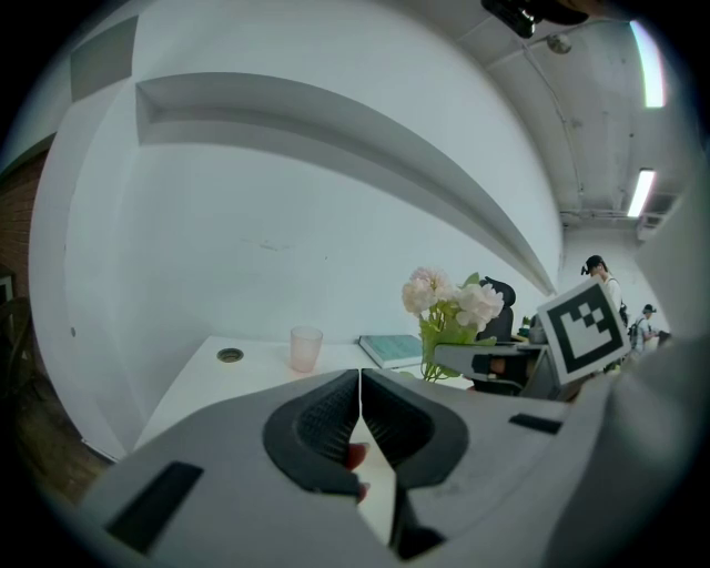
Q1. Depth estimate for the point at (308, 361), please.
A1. 37 cm

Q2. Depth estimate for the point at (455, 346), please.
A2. 16 cm

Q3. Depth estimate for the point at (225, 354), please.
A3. 35 cm

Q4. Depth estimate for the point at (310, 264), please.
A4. 50 cm

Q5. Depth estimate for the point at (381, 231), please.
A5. 58 cm

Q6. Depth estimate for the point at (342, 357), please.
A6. 48 cm

